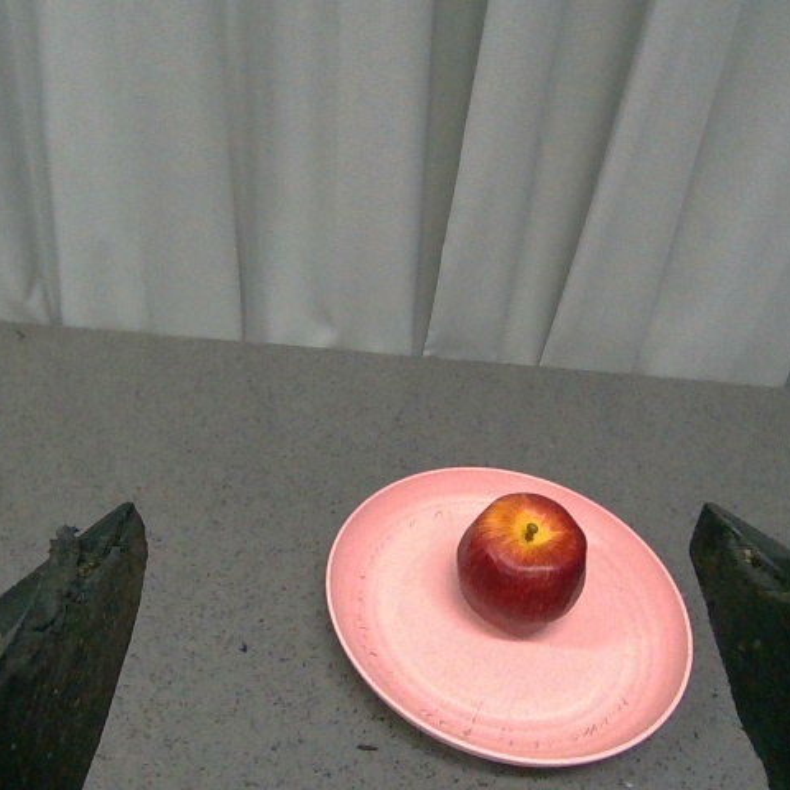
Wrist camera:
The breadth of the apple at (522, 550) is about 8.2 cm.
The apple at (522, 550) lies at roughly 38.4 cm from the camera.
